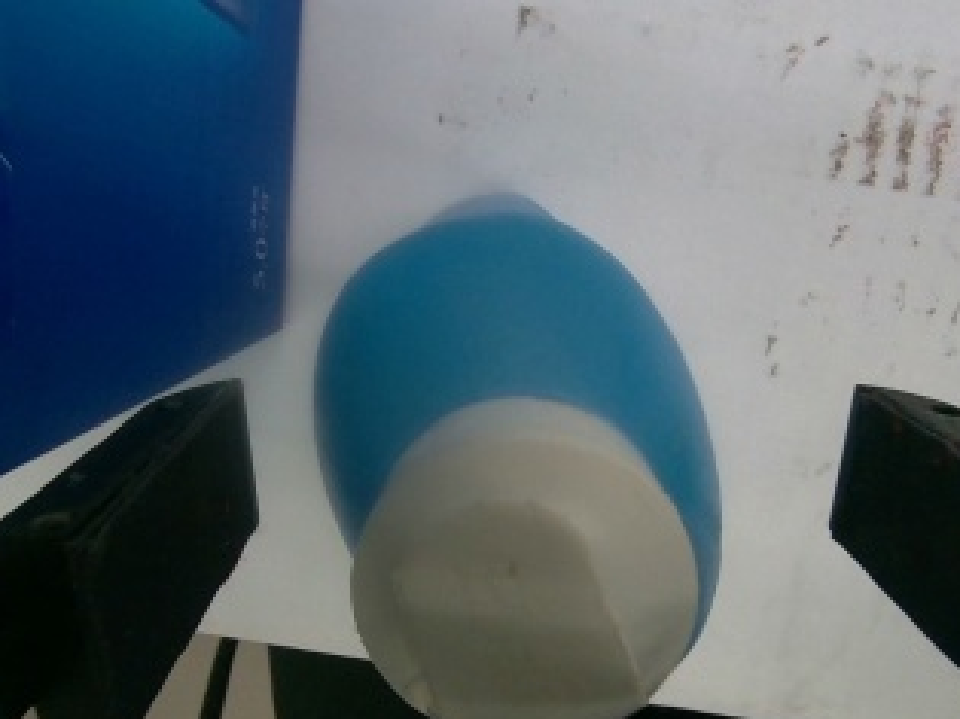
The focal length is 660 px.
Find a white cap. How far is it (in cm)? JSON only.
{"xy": [516, 562], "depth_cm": 5.4}
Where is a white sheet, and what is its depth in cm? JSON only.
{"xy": [681, 150], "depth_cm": 23.0}
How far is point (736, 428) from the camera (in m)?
0.25
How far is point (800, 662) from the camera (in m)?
0.28
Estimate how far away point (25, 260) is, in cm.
10.9
